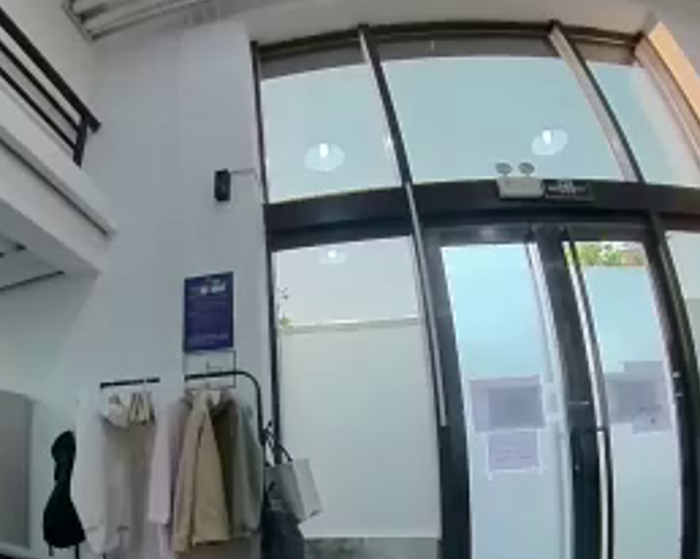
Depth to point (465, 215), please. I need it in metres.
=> Approximately 2.61 metres.
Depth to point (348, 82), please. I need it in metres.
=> Approximately 3.14 metres.
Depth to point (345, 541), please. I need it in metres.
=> Approximately 1.91 metres.
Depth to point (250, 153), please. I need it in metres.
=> Approximately 2.55 metres.
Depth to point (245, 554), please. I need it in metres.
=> Approximately 1.51 metres.
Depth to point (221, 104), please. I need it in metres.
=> Approximately 2.74 metres.
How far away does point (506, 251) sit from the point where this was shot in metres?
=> Close to 2.57 metres.
